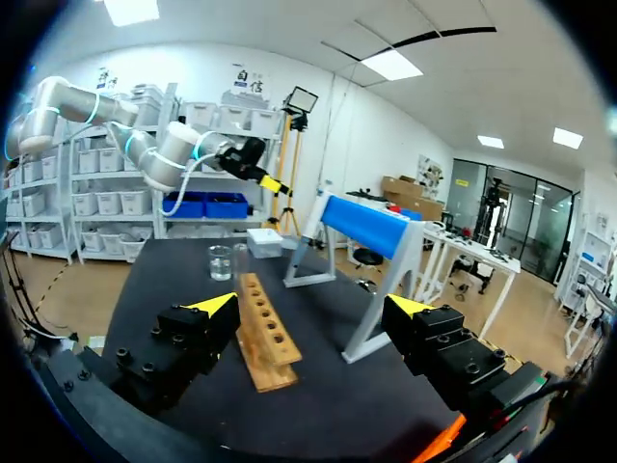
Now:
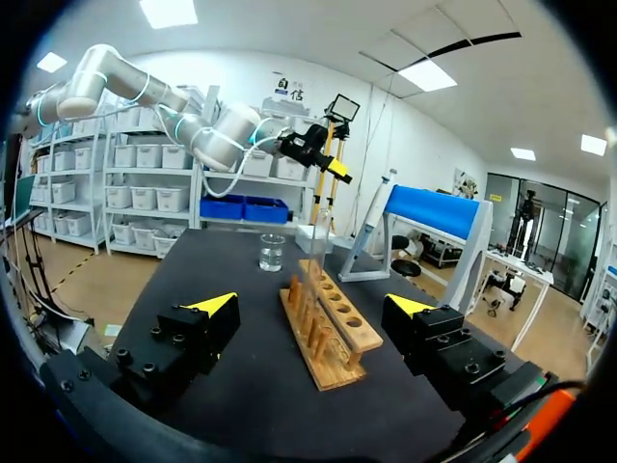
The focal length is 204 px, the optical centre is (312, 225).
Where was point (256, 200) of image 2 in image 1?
[218, 195]
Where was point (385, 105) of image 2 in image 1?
[346, 94]
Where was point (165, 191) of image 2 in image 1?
[128, 194]
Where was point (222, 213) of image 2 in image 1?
[184, 212]
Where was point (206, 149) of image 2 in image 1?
[150, 172]
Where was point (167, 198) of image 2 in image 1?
[131, 201]
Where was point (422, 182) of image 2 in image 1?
[383, 169]
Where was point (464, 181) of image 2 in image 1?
[428, 167]
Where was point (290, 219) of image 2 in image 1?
[251, 213]
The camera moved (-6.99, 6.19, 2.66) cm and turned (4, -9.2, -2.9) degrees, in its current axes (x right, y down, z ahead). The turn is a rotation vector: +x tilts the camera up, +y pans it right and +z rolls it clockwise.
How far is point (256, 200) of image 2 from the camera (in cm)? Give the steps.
Same point in image 1: (218, 195)
Lens distortion: too large to triangulate
Estimated depth ≈ 225.7 cm
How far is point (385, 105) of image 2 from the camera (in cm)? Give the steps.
Same point in image 1: (346, 94)
Lens distortion: too large to triangulate
Estimated depth ≈ 257.5 cm
